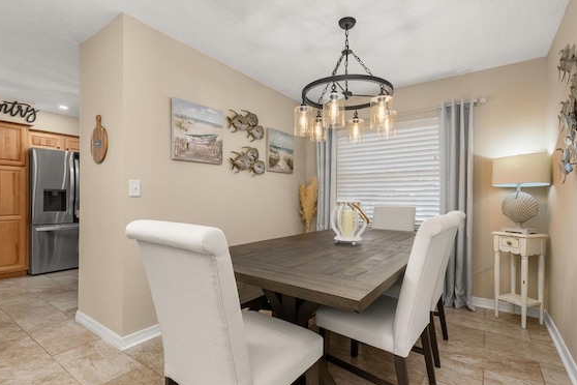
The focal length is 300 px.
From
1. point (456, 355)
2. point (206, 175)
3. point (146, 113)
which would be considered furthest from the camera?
point (206, 175)

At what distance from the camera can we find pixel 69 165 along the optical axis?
14.7 ft

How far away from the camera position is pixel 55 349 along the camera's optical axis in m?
2.16

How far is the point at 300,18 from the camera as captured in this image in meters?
2.23

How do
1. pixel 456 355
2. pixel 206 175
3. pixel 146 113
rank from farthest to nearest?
pixel 206 175, pixel 146 113, pixel 456 355

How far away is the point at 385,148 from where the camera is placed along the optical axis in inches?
144

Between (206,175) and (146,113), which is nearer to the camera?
(146,113)

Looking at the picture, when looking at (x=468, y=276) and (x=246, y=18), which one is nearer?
(x=246, y=18)

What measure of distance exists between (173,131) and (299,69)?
1.45 metres

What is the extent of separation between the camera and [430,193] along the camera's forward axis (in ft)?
10.9

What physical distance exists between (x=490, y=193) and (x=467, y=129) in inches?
26.8

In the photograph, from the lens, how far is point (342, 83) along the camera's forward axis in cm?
355

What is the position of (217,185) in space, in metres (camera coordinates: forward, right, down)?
(2.94, -0.69, -0.06)

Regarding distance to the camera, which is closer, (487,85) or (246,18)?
(246,18)

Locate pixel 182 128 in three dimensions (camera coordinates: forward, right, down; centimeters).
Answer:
(259, -90, -54)

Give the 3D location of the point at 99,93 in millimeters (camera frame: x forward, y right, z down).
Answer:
(2428, -1473, -769)

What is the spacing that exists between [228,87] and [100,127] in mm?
1214

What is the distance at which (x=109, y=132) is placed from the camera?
2335 millimetres

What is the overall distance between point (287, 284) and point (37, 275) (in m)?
4.60

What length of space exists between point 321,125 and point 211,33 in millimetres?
1208

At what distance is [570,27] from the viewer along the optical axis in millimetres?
1981

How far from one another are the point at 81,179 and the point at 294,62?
7.21 feet

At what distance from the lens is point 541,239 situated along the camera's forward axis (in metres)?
2.43
